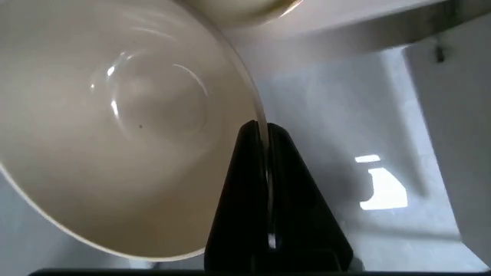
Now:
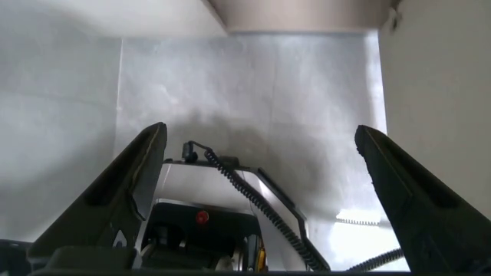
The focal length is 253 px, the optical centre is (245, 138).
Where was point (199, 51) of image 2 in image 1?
hidden
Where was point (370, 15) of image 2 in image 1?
[391, 34]
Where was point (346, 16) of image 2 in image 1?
[358, 42]
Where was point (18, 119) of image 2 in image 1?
out of view
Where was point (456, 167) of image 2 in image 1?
out of view
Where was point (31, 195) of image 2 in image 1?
out of view
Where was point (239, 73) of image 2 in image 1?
hidden
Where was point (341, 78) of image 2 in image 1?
[360, 104]
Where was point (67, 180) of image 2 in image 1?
out of view
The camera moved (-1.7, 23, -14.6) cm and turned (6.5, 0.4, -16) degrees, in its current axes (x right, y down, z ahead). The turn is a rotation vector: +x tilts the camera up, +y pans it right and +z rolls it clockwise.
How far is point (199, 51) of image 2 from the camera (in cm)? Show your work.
In image 1: hidden, so can't triangulate
Depth ≈ 80.7 cm
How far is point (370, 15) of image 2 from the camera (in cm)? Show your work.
In image 1: (391, 34)
Lens distortion: small
Corrected for the turn = (391, 34) rotated by (-6.5, -0.4, 16) degrees = (403, 108)
Parallax in y = 108 - 15 = 93 px
Pixels from centre = 108 - 138 = -30 px
Depth = (focal length * move down - pixels from centre * move ahead) / parallax = (253 * 23 - (-30) * (-14.6)) / 93 = (5819 - 438) / 93 = 5381 / 93 = 57.9 cm
